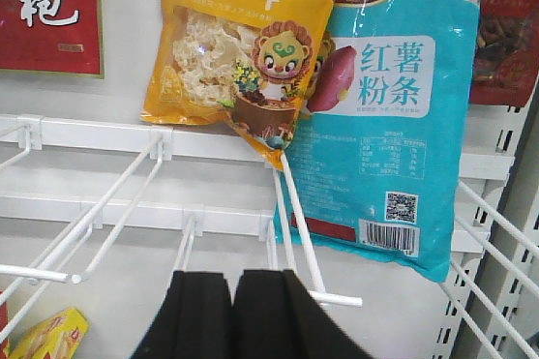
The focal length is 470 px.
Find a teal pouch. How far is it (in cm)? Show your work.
Pixel: (385, 106)
Endpoints: (307, 103), (464, 122)
Span in the image = sqrt((464 - 307)^2 + (122 - 103)^2) = 158 px
Actual span: about 13.9 cm
Distance = focal length * actual span / span in the image = 470 * 13.9 / 158 = 41.3 cm
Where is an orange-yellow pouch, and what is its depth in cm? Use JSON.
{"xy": [241, 48], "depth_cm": 45.1}
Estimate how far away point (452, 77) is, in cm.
40.9
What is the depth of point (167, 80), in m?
0.500
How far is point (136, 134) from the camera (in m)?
0.545
